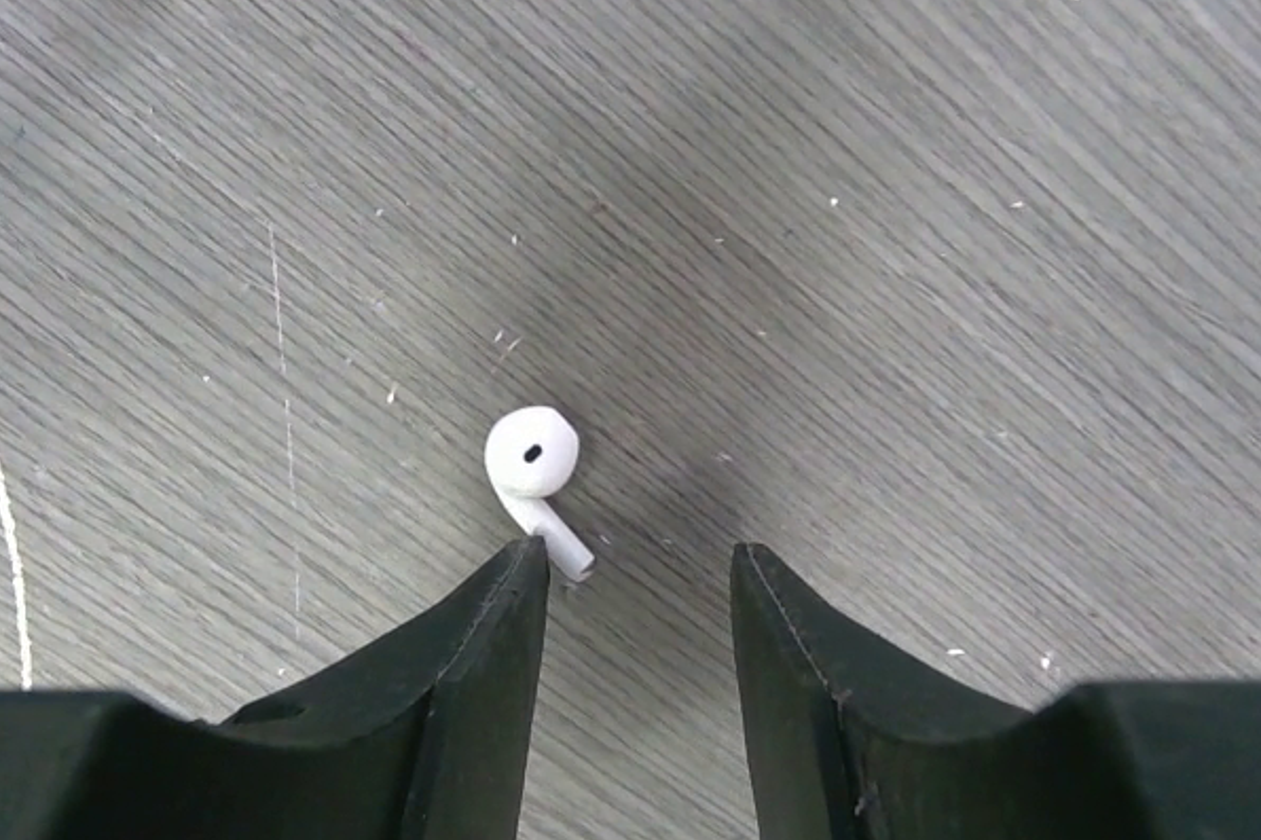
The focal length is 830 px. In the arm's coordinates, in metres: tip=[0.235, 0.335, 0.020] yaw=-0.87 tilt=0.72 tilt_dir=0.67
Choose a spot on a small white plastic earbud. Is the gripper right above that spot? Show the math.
Small white plastic earbud: pixel (530, 445)
Spot straight below the gripper: (636, 549)
Error right in the picture ≈ -0.019 m
Error up in the picture ≈ 0.020 m
Picture right, in the arm's axes = (cos(yaw), sin(yaw)) = (cos(-0.87), sin(-0.87)) = (0.645, -0.764)
Picture up, in the arm's axes = (-sin(yaw), cos(yaw)) = (0.764, 0.645)
Move = error right · picture right + error up · picture up = -0.019 · (0.645, -0.764) + 0.020 · (0.764, 0.645) = (0.003, 0.027) m
New position = tip + move = (0.235, 0.335) + (0.003, 0.027) = (0.238, 0.362) m
Length of the move = √(0.003² + 0.027²) = 0.027 m
Lined up (within 0.02 m)? 0.027 ≥ 0.02, so no
